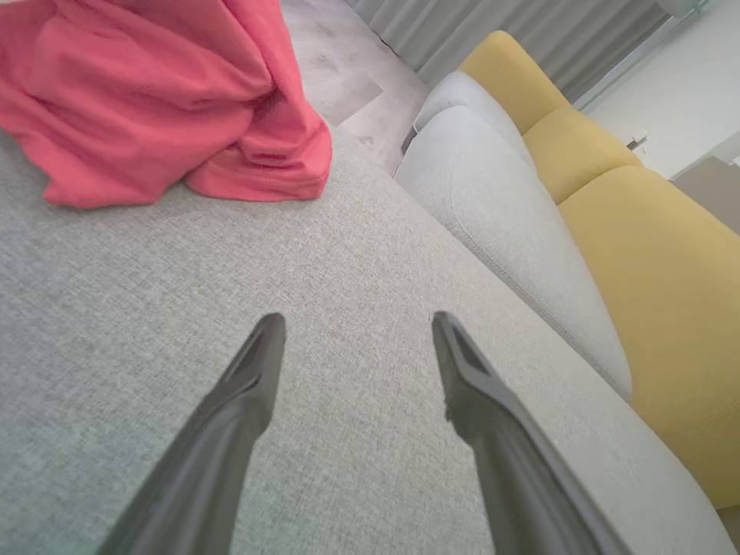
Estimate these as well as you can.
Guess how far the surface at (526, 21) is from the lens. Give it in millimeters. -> roughly 3014 millimetres
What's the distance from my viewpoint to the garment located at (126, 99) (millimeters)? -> roughly 142 millimetres
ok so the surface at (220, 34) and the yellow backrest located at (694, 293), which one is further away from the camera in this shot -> the yellow backrest located at (694, 293)
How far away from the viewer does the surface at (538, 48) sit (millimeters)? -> roughly 3098 millimetres
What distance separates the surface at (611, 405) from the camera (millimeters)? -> roughly 415 millimetres
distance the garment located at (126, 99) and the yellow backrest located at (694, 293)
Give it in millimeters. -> roughly 1076 millimetres
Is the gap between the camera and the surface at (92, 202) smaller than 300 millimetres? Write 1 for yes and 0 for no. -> 1
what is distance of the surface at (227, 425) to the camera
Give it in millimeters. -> roughly 69 millimetres
